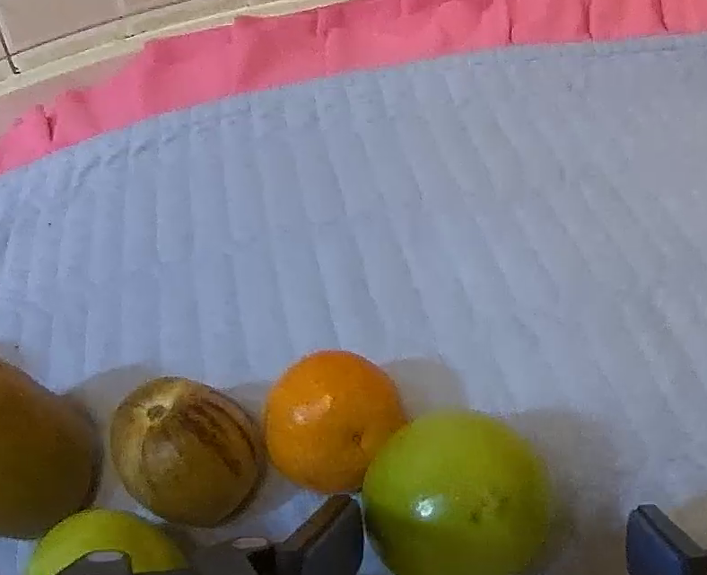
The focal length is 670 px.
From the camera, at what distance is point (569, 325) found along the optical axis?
222 mm

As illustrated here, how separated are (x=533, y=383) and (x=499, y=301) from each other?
0.036 metres

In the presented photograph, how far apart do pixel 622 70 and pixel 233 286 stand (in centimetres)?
22.4

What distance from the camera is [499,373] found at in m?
0.214

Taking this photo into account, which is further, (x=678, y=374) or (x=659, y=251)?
(x=659, y=251)

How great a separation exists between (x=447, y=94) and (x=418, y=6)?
0.076 metres

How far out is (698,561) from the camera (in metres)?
0.086

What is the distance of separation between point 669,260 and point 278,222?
0.509 ft

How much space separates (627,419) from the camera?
19.6 centimetres

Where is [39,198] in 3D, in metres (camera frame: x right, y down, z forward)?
(-0.158, -0.046, 0.307)

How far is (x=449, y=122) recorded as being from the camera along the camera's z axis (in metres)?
0.302

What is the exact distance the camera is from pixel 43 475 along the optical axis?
7.01 inches

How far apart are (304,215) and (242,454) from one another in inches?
4.61

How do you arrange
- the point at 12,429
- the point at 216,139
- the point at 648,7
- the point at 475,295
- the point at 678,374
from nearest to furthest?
the point at 12,429 < the point at 678,374 < the point at 475,295 < the point at 216,139 < the point at 648,7

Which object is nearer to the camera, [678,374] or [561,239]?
[678,374]

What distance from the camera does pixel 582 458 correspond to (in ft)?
0.622

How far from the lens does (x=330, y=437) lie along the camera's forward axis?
0.587 feet

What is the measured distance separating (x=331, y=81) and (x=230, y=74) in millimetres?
57

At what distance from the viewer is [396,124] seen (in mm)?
305

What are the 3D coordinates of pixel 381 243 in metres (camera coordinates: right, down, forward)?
(0.011, -0.017, 0.257)

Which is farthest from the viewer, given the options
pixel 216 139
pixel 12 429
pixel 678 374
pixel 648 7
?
pixel 648 7

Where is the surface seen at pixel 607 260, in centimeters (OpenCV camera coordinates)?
(9.4, -1.1, 23.8)

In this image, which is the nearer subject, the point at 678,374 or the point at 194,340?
the point at 678,374
